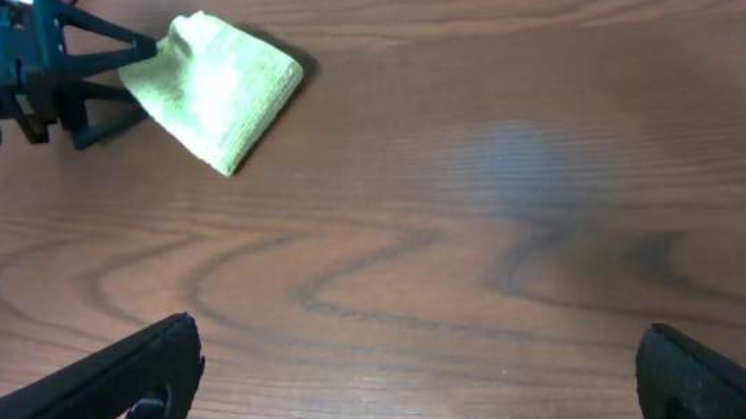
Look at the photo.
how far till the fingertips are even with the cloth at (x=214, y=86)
12.0 in.
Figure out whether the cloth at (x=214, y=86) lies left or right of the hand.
Left.
